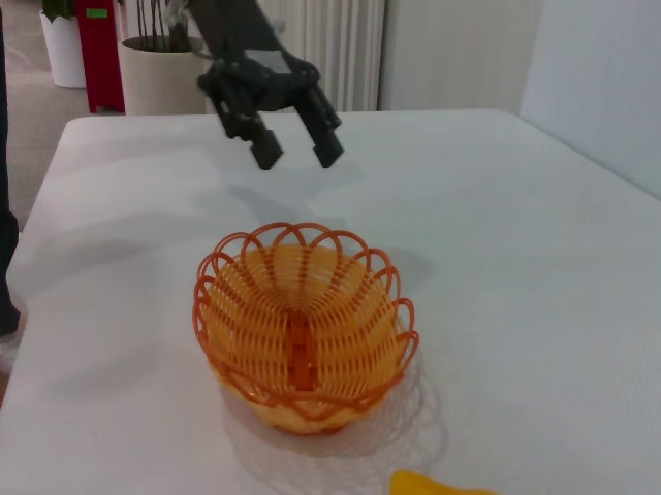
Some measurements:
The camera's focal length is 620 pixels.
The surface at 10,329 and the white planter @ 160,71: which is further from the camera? white planter @ 160,71
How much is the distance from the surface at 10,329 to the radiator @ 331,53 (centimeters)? 109.8
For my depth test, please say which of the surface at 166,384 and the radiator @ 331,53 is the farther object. radiator @ 331,53
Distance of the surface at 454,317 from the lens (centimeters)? 43.6
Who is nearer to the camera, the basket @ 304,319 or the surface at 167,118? basket @ 304,319
